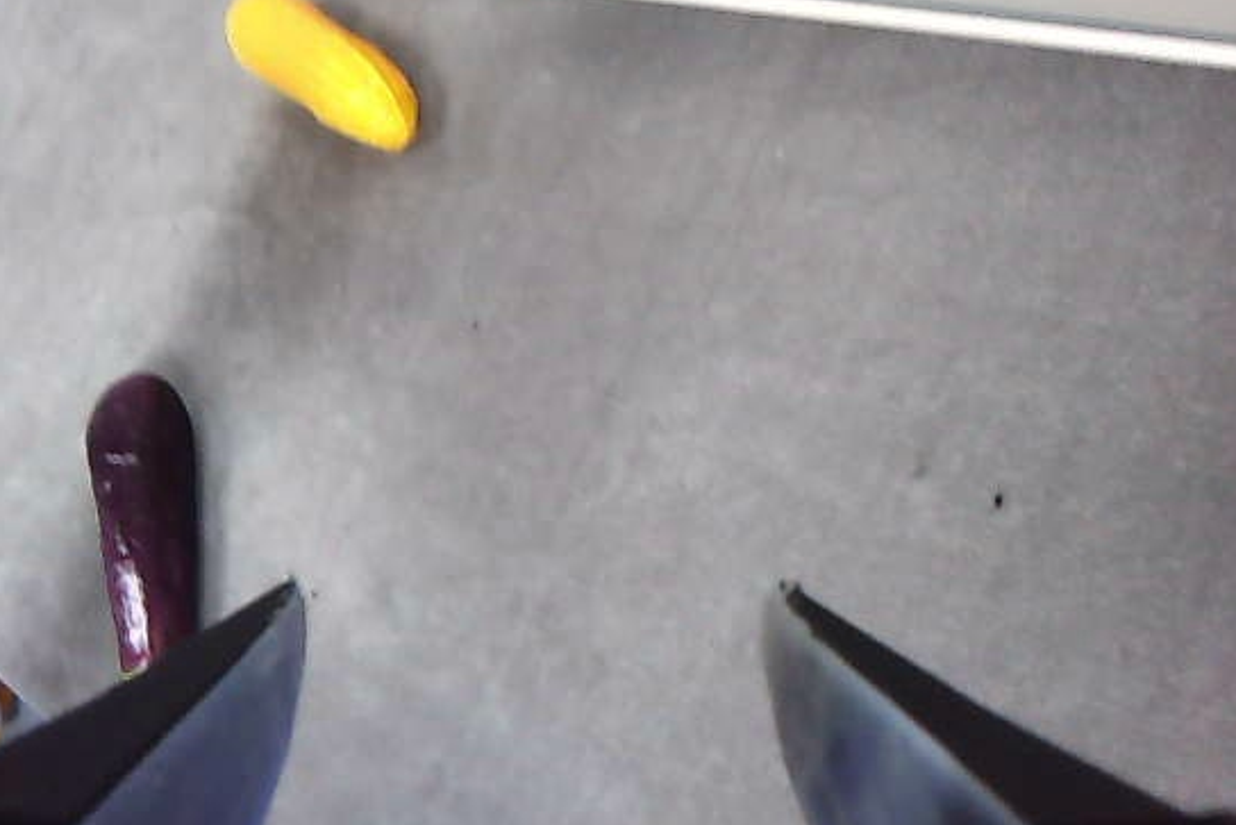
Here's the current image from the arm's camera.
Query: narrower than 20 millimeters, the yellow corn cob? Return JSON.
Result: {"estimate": false}
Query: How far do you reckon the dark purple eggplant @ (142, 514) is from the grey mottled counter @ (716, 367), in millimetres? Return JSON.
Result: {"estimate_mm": 265}
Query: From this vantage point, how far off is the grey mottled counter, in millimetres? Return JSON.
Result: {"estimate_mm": 367}
